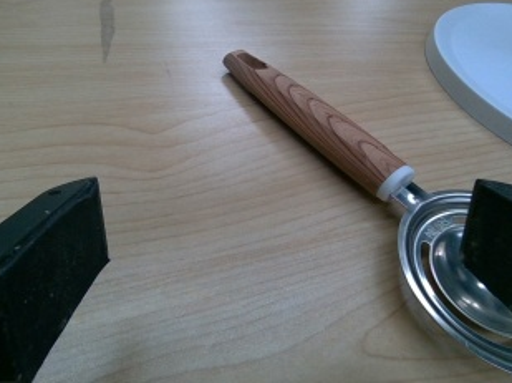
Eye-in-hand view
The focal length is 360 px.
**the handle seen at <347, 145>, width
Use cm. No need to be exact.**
about 2 centimeters

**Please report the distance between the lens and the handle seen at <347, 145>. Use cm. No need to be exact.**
about 16 centimeters

